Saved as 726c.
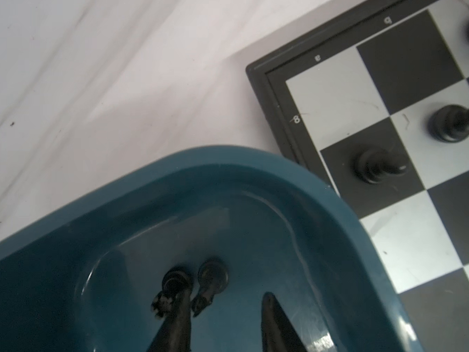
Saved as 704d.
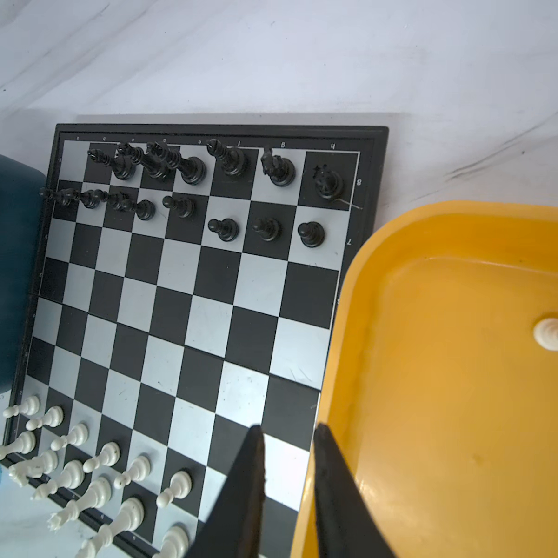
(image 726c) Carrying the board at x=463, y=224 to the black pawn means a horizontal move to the left in the frame.
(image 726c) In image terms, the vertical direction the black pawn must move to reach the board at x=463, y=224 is down.
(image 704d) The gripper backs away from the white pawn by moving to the right.
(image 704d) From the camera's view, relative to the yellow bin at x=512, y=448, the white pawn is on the left.
